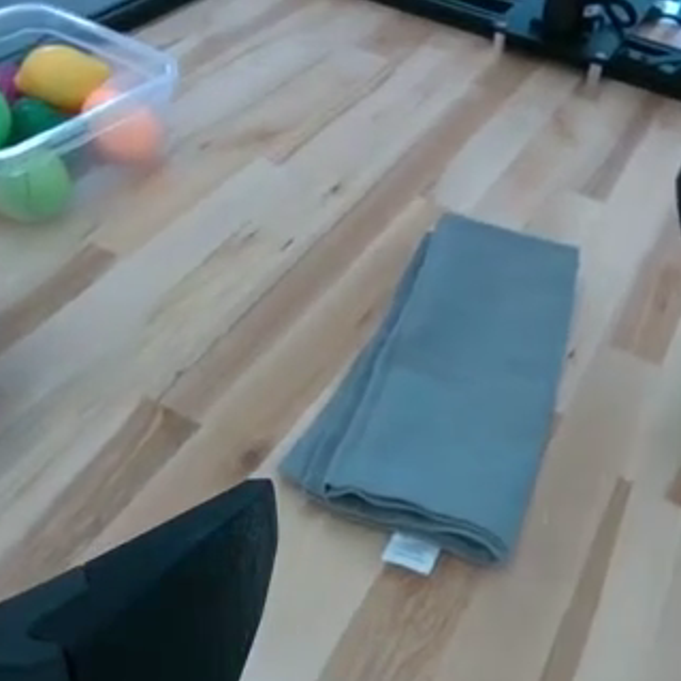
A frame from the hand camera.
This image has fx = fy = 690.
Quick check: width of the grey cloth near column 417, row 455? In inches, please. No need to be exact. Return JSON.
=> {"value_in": 5}
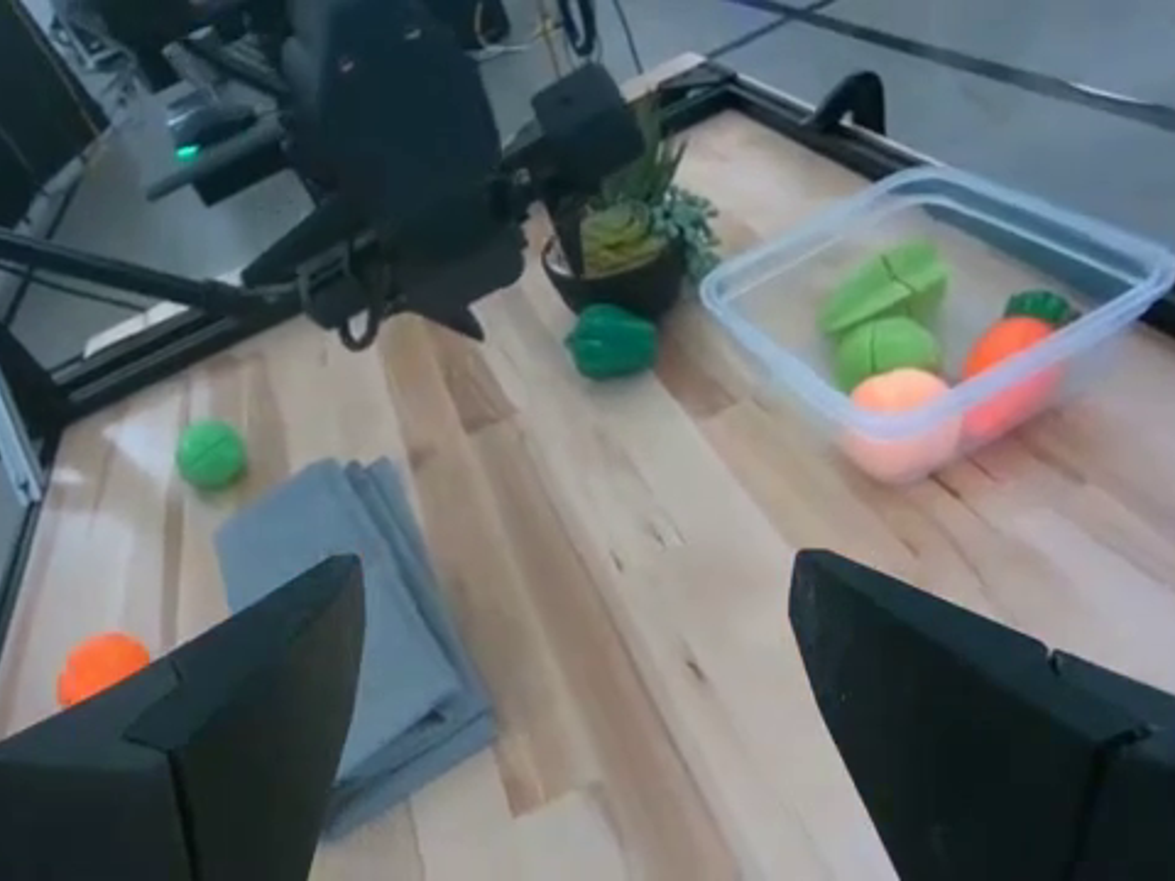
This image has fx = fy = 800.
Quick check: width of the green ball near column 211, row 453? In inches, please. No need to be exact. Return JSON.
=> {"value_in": 2}
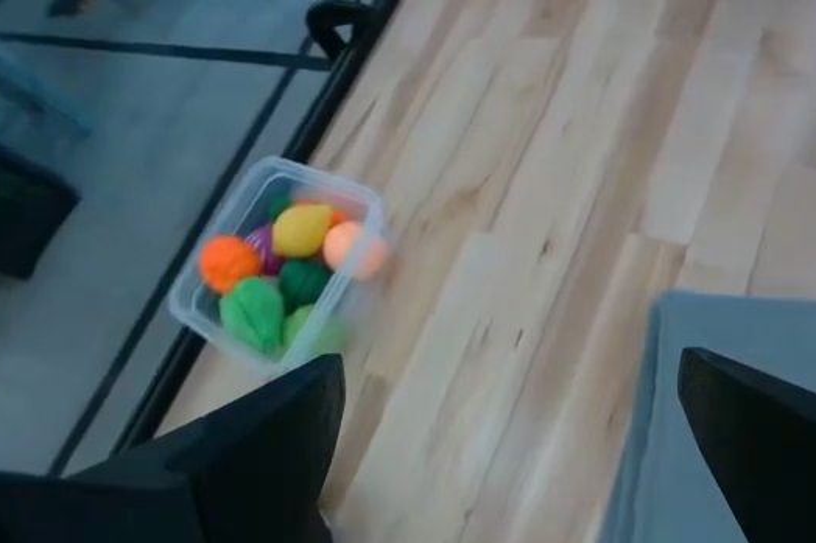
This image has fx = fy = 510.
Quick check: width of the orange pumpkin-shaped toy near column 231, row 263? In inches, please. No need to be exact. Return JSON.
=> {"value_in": 2}
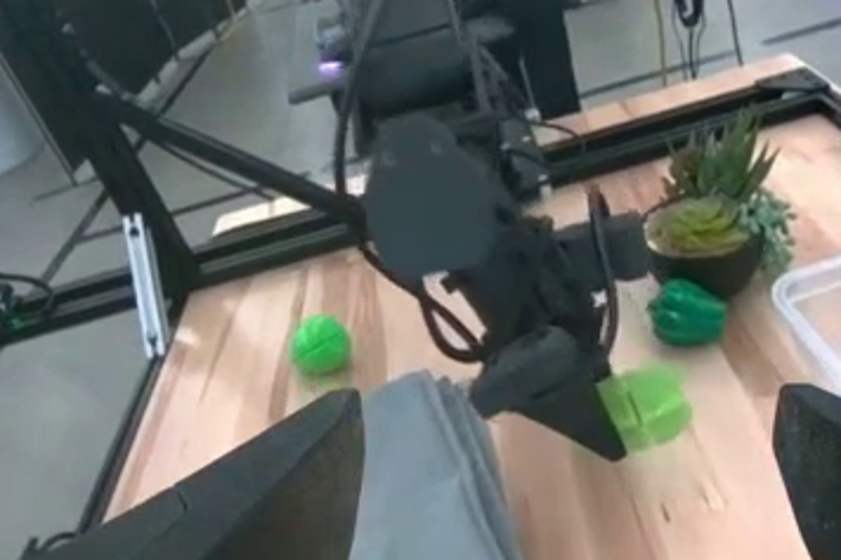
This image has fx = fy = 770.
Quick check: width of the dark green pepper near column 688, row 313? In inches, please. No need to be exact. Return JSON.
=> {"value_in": 2}
